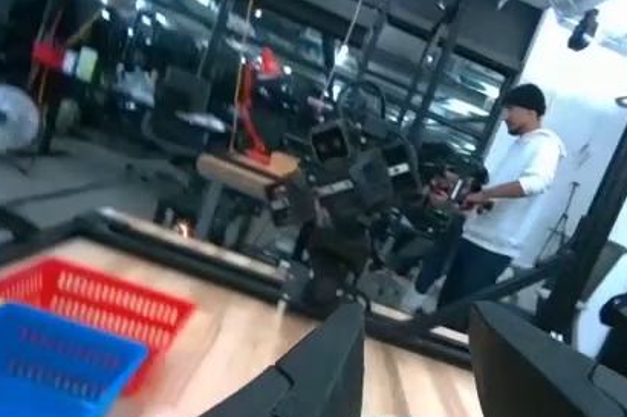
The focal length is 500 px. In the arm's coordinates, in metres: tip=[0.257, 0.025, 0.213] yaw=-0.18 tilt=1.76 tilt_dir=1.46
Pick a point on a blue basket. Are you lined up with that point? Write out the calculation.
Blue basket: pixel (22, 367)
Spot straight below the gripper: below the image
Gap right in the image ≈ -0.232 m
Gap up in the image ≈ 0.254 m
Image right, in the arm's axes = (cos(yaw), sin(yaw)) = (cos(-0.18), sin(-0.18)) = (0.984, -0.179)
Image up, in the arm's axes = (-sin(yaw), cos(yaw)) = (0.179, 0.984)
Move = gap right × image right + gap up × image up = -0.232 × (0.984, -0.179) + 0.254 × (0.179, 0.984) = (-0.183, 0.291) m
Target = tip + move = (0.257, 0.025) + (-0.183, 0.291) = (0.074, 0.316) m
Distance to move = √((-0.183)² + 0.291²) = 0.344 m
Lined up (within 0.02 m)? 0.344 ≥ 0.02, so no
